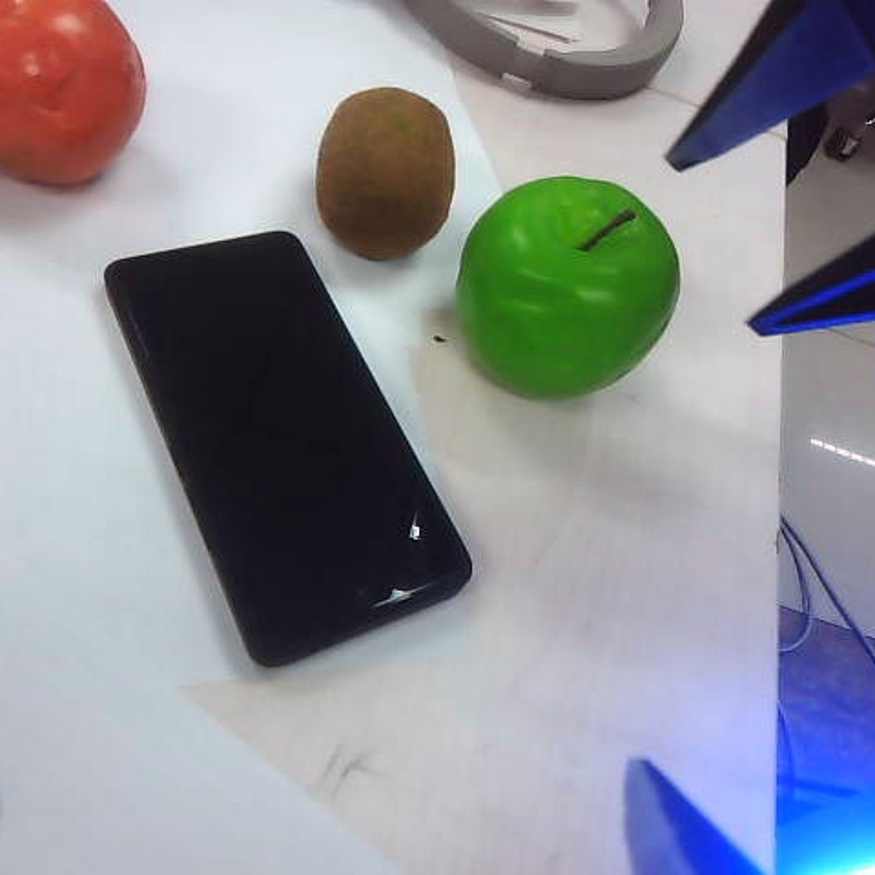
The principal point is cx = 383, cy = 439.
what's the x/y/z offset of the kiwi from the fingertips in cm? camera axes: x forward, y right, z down 22.7, 1.1, -15.2
